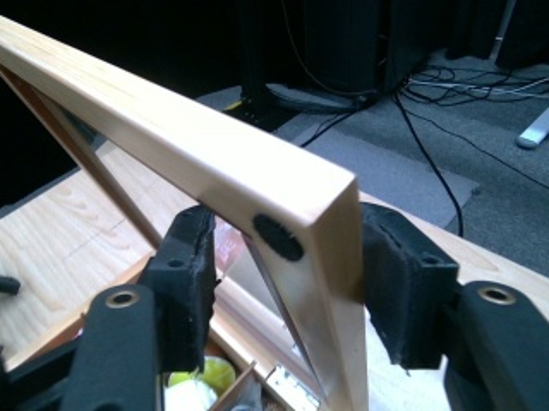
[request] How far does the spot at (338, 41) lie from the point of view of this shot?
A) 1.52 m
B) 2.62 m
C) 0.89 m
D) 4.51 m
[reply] A)
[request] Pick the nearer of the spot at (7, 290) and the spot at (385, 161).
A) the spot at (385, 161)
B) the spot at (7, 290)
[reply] B)
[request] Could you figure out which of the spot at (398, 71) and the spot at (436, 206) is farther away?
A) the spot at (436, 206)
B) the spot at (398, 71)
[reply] B)
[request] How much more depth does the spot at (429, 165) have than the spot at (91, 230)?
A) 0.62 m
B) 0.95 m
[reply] B)
